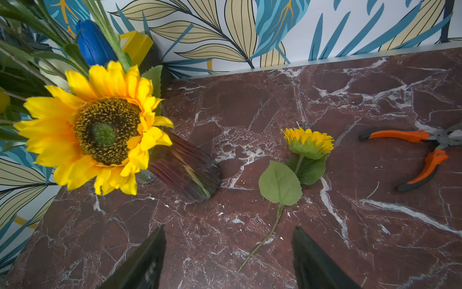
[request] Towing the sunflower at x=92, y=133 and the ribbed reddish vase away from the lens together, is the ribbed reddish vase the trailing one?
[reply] no
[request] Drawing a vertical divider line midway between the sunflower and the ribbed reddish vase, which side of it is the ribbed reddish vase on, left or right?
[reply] right
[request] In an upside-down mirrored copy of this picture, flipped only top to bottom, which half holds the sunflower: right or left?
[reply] left
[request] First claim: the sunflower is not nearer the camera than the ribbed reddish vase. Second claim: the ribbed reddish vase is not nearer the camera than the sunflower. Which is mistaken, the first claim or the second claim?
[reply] the first claim
